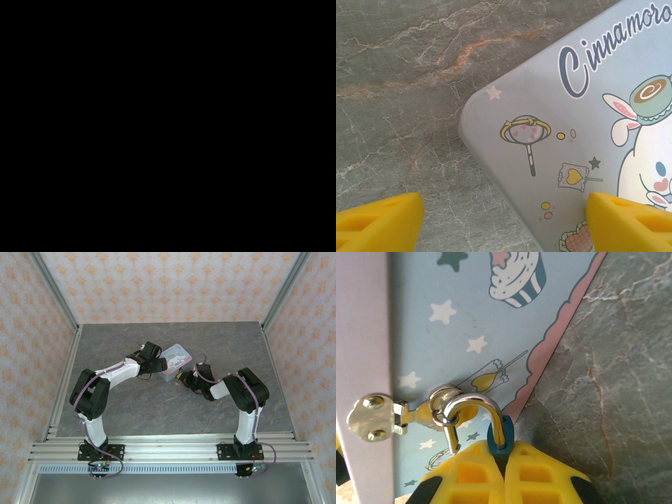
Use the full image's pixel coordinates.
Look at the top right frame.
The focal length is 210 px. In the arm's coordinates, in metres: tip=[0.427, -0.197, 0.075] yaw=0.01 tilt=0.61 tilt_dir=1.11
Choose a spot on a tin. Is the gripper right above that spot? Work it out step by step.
Tin: pixel (556, 131)
Where the gripper would land: (504, 202)
Offset right in the image ≈ 0.021 m
Offset up in the image ≈ 0.032 m
Image right, in the arm's axes = (cos(yaw), sin(yaw)) = (cos(0.01), sin(0.01)) = (1.000, 0.010)
Image up, in the arm's axes = (-sin(yaw), cos(yaw)) = (-0.010, 1.000)
Move = offset right × image right + offset up × image up = 0.021 × (1.000, 0.010) + 0.032 × (-0.010, 1.000) = (0.021, 0.032) m
Goal = tip + move = (0.427, -0.197) + (0.021, 0.032) = (0.448, -0.165) m
Distance to move = √(0.021² + 0.032²) = 0.038 m
Lined up (within 0.02 m)? 0.038 ≥ 0.02, so no
